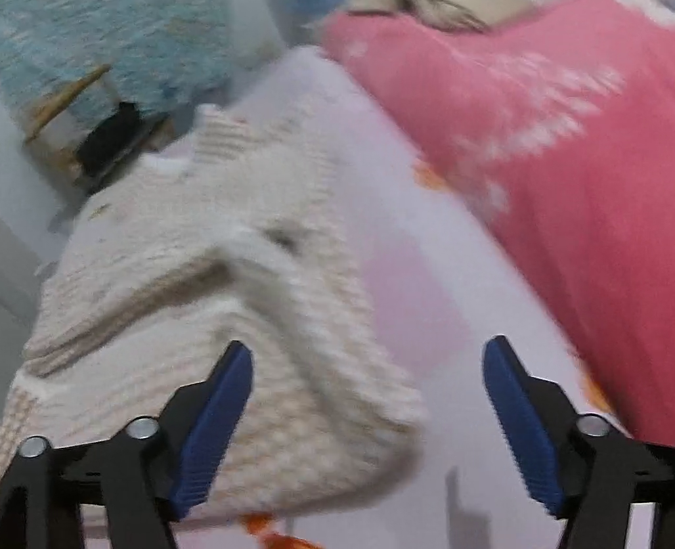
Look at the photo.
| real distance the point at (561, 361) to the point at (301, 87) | 432 mm |
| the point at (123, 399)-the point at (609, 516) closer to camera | the point at (609, 516) |
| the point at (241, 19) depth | 1340 mm |
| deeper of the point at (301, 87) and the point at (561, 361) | the point at (301, 87) |
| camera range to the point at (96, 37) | 1157 mm |
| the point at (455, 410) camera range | 169 mm |
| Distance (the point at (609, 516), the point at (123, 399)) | 269 mm |
